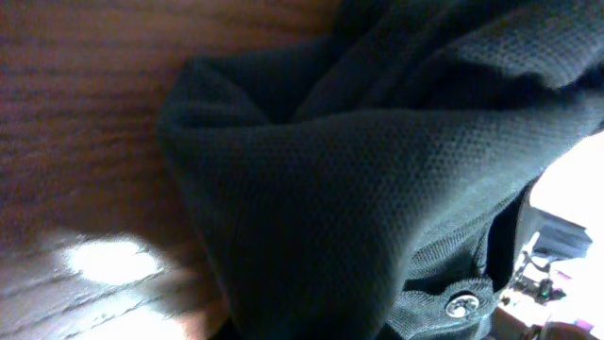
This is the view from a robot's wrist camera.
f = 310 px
Question: Looking at this photo, is point (570,304) or point (156,297) farther from where the picture was taken? Reply in plain English.
Answer: The farther one is point (570,304).

Question: How much is the distance from point (271,273) to point (156,297), in centimeters? Round it. Reply in plain English.
Answer: 4 cm

Question: What's the distance from my viewpoint to point (344,279), in centimeters? Round it. Reply in plain English.
Answer: It's about 6 cm away.

